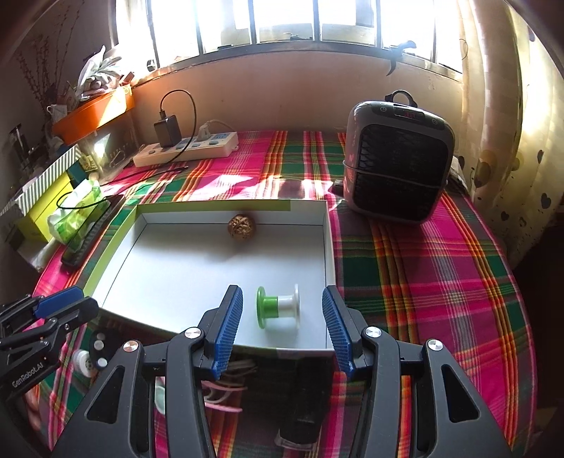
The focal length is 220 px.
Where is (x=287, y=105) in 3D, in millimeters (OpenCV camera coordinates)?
(17, -302, 434)

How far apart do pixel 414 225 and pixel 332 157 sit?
7.62 inches

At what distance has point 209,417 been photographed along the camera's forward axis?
11.4 centimetres

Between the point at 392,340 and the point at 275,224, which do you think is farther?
the point at 275,224

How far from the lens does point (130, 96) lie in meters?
0.389

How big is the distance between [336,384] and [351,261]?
11.6cm

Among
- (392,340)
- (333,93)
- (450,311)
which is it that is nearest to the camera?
(392,340)

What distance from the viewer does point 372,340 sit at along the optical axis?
7.1 centimetres

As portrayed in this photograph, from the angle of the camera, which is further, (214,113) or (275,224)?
(214,113)

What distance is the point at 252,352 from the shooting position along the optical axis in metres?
0.130

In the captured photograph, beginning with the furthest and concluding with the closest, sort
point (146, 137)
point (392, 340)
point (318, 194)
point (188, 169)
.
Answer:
point (146, 137) → point (188, 169) → point (318, 194) → point (392, 340)

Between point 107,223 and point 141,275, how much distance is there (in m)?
0.160

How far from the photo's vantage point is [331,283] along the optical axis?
16.1 cm

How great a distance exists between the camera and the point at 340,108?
0.416m

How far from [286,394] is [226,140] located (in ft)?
1.341

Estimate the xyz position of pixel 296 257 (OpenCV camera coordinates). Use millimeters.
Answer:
(16, 21, 210)

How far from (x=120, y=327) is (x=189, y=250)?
0.116 meters

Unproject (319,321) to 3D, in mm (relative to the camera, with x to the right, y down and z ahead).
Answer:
(31, 69, 165)

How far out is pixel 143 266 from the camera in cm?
21.2

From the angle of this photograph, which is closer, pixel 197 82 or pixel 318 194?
pixel 318 194

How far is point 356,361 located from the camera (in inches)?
2.61

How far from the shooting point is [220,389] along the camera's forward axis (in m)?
0.118

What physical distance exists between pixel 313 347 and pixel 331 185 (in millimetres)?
221
